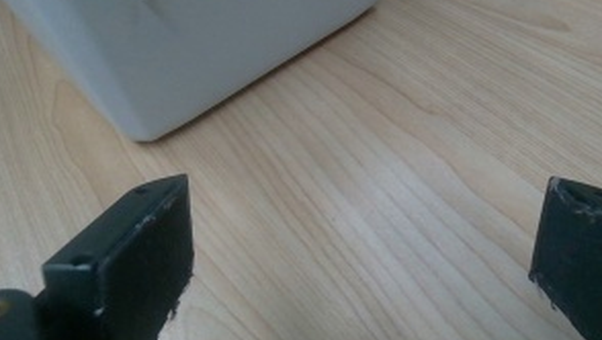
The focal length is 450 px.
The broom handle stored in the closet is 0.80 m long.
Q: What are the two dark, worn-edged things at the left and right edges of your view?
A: Your gripper's fingers
Q: Depth reading at the spot at (402,87)? I need it in centimetres.
A: 21.1
Q: Determine the distance from the spot at (560,156) to the box near (193,19). I need it in centimetres.
A: 15.7
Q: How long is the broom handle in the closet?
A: 0.80 m
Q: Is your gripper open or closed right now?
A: Open
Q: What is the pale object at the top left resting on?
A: A wooden surface
